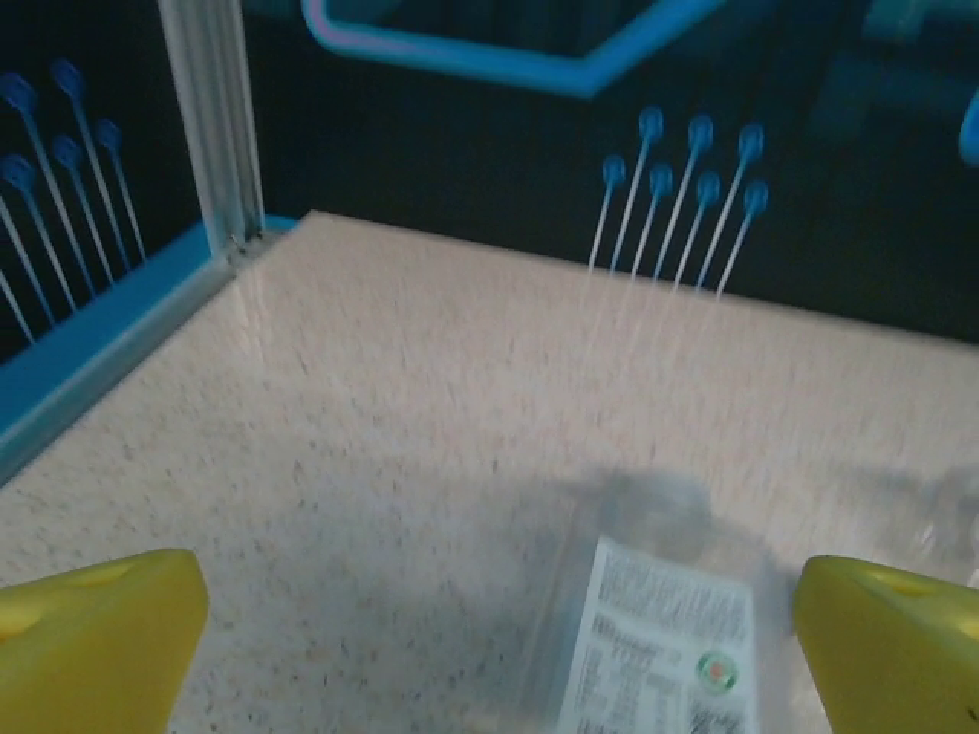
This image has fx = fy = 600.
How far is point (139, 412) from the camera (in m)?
0.322
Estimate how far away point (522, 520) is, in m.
0.296
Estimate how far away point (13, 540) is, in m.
0.256
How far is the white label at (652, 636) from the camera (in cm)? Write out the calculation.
Actual span ~ 6.3 cm
Edge pixels: (577, 636), (753, 636)
Span in pixels = 753 - 577 = 176 px
Depth = focal length * actual span / span in pixels = 600 * 6.3 / 176 = 21.5 cm
